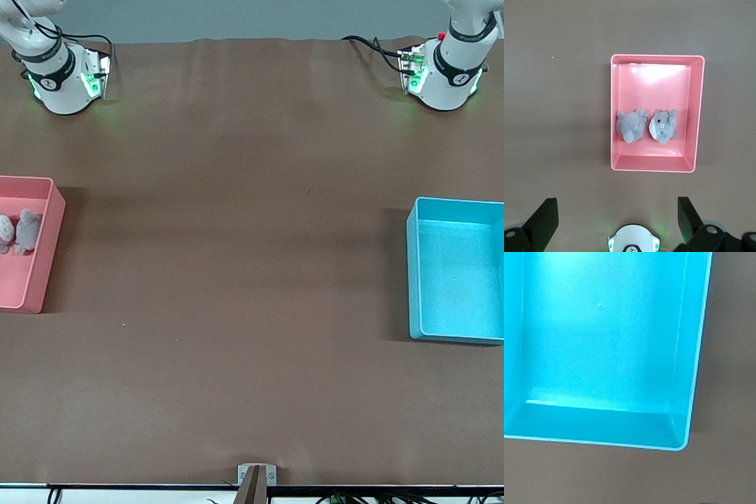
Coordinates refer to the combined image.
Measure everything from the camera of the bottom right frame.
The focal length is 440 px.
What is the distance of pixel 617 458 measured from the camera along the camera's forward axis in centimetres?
66.4

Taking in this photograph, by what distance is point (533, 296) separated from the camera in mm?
591

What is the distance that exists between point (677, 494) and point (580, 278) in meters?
0.360

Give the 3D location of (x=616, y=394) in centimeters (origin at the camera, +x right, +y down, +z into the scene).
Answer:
(-2.1, 2.4, 63.5)

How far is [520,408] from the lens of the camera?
2.009 feet

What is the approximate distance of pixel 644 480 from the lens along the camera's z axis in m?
0.676

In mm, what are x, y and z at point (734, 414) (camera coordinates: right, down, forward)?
(151, 52, 651)

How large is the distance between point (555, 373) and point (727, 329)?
0.250 meters

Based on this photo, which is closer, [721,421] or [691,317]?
[691,317]

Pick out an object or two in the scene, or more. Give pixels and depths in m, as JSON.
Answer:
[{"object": "blue container", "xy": [599, 305], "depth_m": 0.598}]

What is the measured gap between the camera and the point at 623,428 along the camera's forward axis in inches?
23.04

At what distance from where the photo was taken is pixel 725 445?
0.665 m

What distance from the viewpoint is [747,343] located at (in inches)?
24.49

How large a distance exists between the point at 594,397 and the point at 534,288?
0.580 ft

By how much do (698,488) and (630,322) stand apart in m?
0.281

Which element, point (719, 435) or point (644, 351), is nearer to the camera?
point (644, 351)

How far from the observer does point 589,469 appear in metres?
0.667

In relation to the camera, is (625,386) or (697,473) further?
(697,473)
